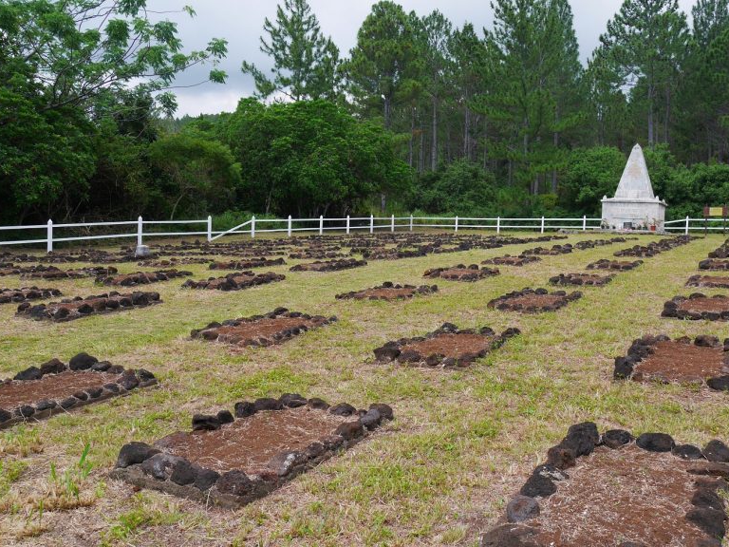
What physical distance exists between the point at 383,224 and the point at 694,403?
36.9 meters

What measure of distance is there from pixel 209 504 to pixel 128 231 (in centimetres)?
2779

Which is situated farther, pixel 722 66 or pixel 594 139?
pixel 594 139

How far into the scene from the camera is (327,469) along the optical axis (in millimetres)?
4190

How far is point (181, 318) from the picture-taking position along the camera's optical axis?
997 cm

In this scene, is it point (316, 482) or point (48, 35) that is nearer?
point (316, 482)

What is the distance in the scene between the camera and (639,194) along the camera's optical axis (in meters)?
38.1

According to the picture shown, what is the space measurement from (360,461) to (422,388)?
181 centimetres

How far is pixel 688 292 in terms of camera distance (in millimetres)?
12051

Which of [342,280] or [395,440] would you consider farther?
[342,280]

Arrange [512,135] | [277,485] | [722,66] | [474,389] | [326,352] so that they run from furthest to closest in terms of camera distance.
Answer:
[512,135]
[722,66]
[326,352]
[474,389]
[277,485]

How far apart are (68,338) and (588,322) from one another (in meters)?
7.16

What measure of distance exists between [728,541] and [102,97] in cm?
3004

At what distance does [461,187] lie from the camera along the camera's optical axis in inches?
2060

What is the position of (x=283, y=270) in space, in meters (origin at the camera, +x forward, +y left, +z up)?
(17.07, 2.14, 0.09)

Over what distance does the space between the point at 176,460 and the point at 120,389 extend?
2170 mm

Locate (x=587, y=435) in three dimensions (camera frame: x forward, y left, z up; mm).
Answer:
(4366, -1572, -1143)

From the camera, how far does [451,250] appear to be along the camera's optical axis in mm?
22996

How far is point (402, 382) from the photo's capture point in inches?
246

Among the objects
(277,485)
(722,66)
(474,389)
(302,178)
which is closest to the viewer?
(277,485)

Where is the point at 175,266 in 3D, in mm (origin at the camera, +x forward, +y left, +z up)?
(18041, 5231, 198)

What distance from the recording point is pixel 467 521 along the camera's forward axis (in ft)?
11.4

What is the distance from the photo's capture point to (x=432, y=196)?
52128mm
